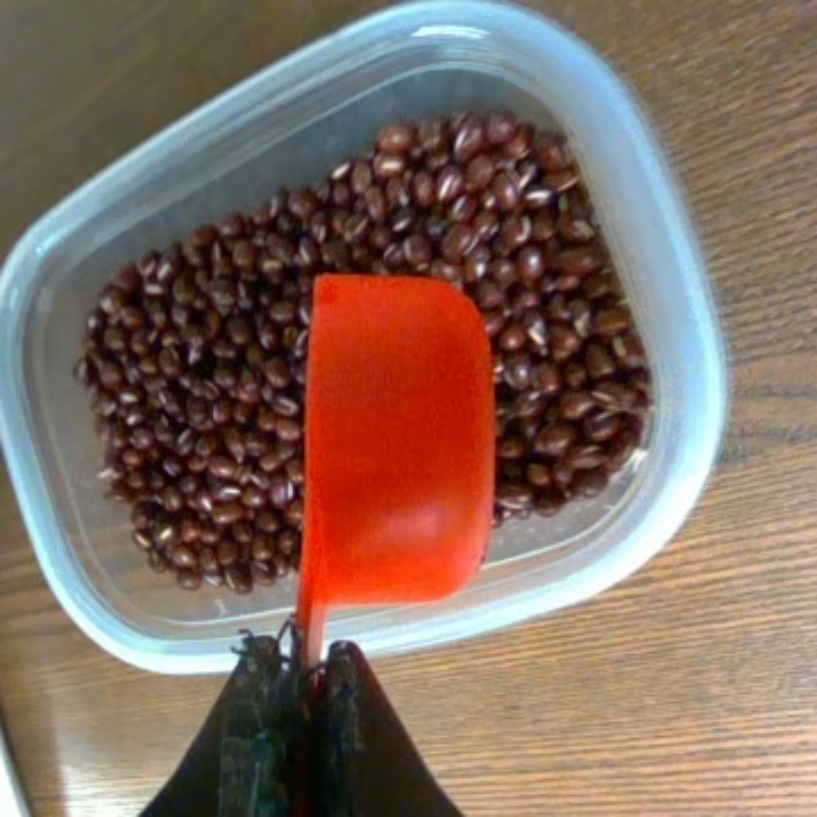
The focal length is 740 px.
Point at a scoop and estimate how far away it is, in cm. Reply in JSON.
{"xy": [400, 366], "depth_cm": 10.2}
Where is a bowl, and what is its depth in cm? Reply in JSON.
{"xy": [430, 57], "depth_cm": 13.7}
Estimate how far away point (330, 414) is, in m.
0.099
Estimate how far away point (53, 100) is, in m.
0.272
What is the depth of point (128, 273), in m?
0.192
